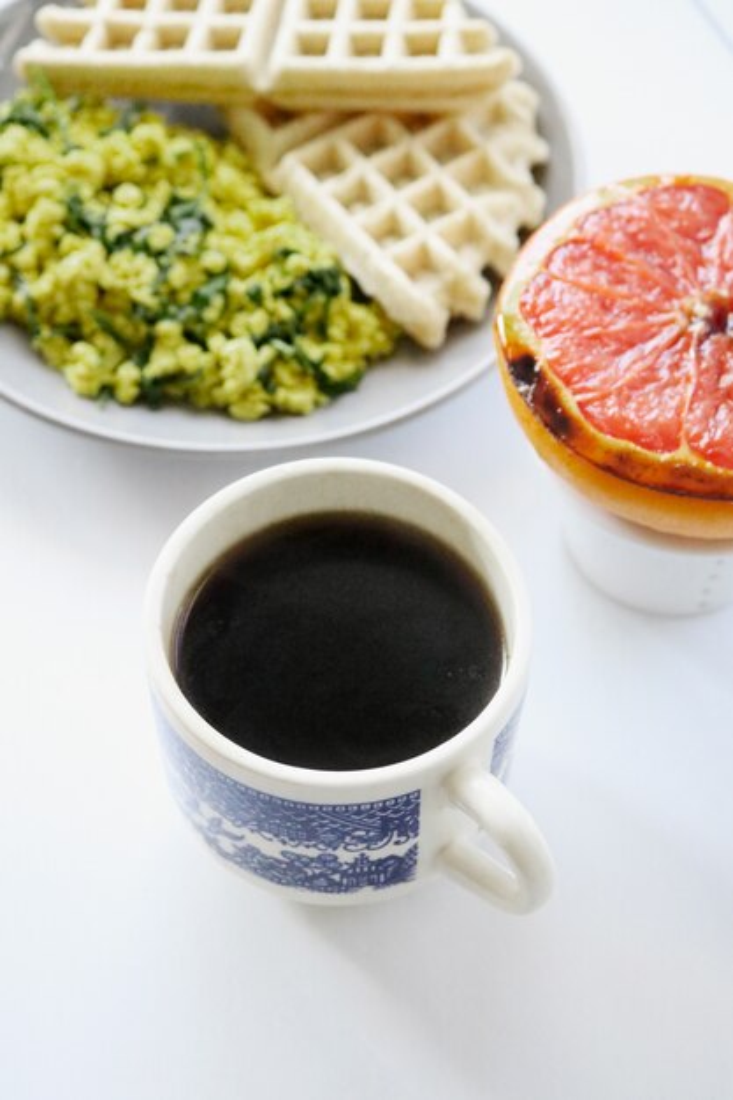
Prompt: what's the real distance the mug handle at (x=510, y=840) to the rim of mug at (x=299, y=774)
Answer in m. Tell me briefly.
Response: About 0.046m apart.

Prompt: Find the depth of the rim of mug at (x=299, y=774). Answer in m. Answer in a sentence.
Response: It's roughly 0.409m from the lens.

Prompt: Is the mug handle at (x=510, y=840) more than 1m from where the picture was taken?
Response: No

